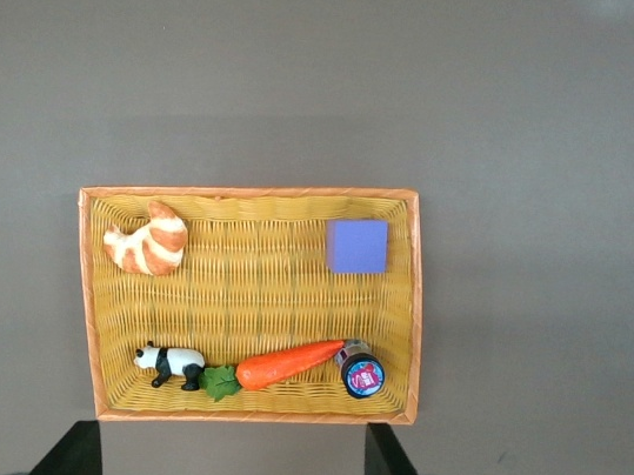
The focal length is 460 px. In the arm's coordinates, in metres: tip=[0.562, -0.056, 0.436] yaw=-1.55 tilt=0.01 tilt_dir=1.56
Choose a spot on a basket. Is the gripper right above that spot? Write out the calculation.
Basket: pixel (253, 289)
Going straight down, the gripper lands at: (258, 296)
Gap right in the picture ≈ -0.006 m
Gap up in the picture ≈ 0.009 m
Picture right, in the arm's axes = (cos(yaw), sin(yaw)) = (cos(-1.55), sin(-1.55)) = (0.021, -1.000)
Picture up, in the arm's axes = (-sin(yaw), cos(yaw)) = (1.000, 0.021)
Move = gap right * picture right + gap up * picture up = -0.006 * (0.021, -1.000) + 0.009 * (1.000, 0.021) = (0.009, 0.006) m
Target = tip + move = (0.562, -0.056) + (0.009, 0.006) = (0.571, -0.050) m
Distance to move = sqrt(0.009^2 + 0.006^2) = 0.011 m
Lined up (within 0.02 m)? 0.011 < 0.02, so yes
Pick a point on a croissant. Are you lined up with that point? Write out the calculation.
Croissant: pixel (152, 249)
Going straight down, the gripper lands at: (258, 296)
Gap right in the picture ≈ -0.124 m
Gap up in the picture ≈ 0.065 m
Picture right, in the arm's axes = (cos(yaw), sin(yaw)) = (cos(-1.55), sin(-1.55)) = (0.021, -1.000)
Picture up, in the arm's axes = (-sin(yaw), cos(yaw)) = (1.000, 0.021)
Move = gap right * picture right + gap up * picture up = -0.124 * (0.021, -1.000) + 0.065 * (1.000, 0.021) = (0.062, 0.125) m
Target = tip + move = (0.562, -0.056) + (0.062, 0.125) = (0.624, 0.069) m
Distance to move = sqrt(0.062^2 + 0.125^2) = 0.140 m
Lined up (within 0.02 m)? 0.140 >= 0.02, so no
